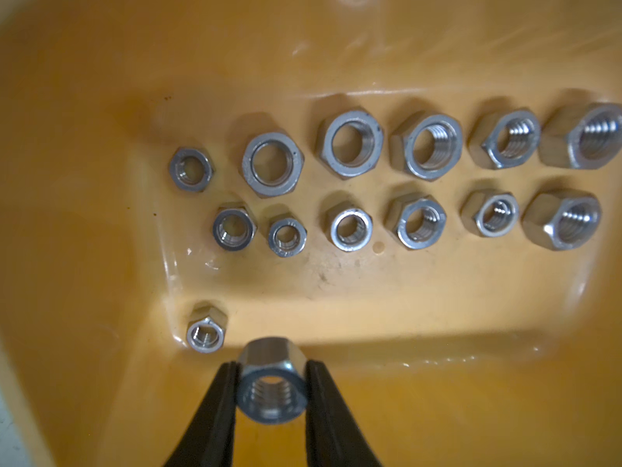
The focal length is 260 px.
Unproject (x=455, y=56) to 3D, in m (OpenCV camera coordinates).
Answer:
(0.056, -0.065, 0.110)

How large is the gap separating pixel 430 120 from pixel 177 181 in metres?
0.102

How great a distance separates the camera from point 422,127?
108 mm

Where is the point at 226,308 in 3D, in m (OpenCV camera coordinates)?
(-0.043, 0.035, 0.128)

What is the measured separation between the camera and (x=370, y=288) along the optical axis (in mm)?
138

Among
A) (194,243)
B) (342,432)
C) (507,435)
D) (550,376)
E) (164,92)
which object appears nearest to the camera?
(342,432)

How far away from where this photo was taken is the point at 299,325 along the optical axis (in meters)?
0.138

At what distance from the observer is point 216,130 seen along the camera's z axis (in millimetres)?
103

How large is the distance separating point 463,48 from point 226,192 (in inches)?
4.28

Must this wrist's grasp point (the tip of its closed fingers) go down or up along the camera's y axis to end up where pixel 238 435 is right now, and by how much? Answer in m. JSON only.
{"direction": "down", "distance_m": 0.047}

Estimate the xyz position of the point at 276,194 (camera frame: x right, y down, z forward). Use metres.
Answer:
(-0.015, -0.015, 0.105)

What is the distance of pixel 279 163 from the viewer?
11.1cm

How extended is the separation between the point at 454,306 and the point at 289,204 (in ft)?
0.334

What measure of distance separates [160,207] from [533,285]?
18.9 centimetres

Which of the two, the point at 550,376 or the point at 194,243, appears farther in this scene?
the point at 550,376

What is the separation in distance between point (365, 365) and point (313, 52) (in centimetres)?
14.6

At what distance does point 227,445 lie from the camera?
0.073m

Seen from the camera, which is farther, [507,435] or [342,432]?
[507,435]

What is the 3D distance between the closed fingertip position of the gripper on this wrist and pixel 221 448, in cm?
3.2

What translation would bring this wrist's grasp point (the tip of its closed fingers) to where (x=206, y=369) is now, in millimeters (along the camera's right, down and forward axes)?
(-42, 19, 38)

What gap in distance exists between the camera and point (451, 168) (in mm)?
113

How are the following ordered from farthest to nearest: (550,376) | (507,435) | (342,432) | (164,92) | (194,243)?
(550,376), (507,435), (194,243), (164,92), (342,432)

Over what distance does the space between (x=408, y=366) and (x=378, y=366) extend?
0.017 meters

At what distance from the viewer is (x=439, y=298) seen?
0.146m

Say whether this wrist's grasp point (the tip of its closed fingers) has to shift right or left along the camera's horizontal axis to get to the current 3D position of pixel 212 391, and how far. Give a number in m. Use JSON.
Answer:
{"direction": "left", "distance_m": 0.017}

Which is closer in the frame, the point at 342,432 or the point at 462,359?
the point at 342,432

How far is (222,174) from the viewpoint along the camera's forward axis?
0.108m
